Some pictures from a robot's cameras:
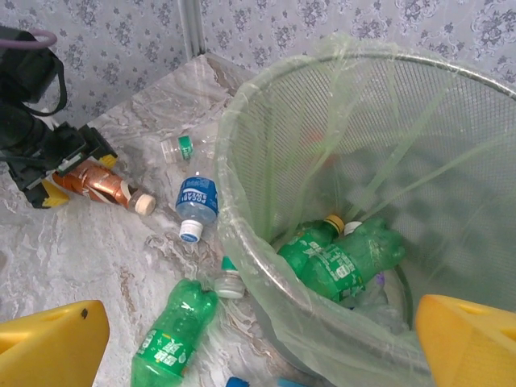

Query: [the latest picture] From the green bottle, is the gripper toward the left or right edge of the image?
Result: Right.
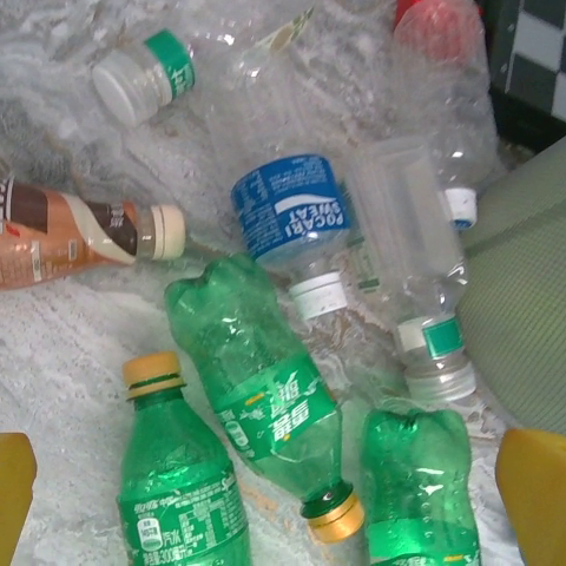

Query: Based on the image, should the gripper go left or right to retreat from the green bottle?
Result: Right.
